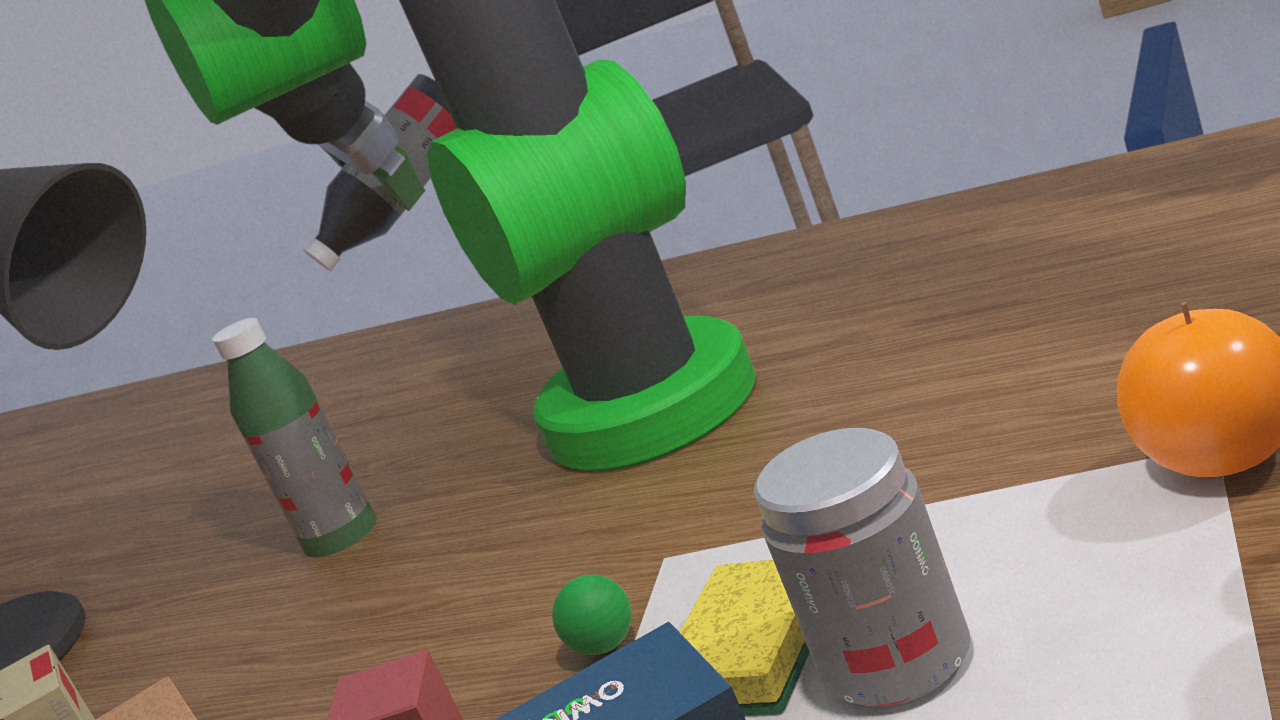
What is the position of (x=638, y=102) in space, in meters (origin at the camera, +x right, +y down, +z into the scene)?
(-0.001, -0.153, 0.946)

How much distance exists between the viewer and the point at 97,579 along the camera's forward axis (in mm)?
1141

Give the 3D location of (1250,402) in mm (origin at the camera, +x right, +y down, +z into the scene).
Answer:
(267, 19, 698)

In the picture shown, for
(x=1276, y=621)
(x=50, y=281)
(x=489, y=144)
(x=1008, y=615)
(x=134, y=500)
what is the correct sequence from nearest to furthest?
(x=1276, y=621) < (x=1008, y=615) < (x=50, y=281) < (x=489, y=144) < (x=134, y=500)

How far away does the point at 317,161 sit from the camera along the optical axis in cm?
577.3

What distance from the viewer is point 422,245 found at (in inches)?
165.75

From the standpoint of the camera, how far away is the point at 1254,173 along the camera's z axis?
3.378 feet

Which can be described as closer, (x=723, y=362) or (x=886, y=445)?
(x=886, y=445)

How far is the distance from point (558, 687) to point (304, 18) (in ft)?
2.004

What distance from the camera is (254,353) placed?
3.257ft

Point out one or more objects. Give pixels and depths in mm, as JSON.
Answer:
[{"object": "bottle", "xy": [366, 196], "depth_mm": 1341}, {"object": "ball", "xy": [591, 614], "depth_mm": 779}]

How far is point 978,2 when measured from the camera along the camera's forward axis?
4331 mm

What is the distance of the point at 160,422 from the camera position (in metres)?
1.418

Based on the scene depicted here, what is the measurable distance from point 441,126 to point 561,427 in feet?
1.498

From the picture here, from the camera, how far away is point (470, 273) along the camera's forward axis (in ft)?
12.538

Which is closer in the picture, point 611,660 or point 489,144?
point 611,660

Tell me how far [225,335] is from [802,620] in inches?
18.58

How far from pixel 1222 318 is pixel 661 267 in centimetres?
37.2
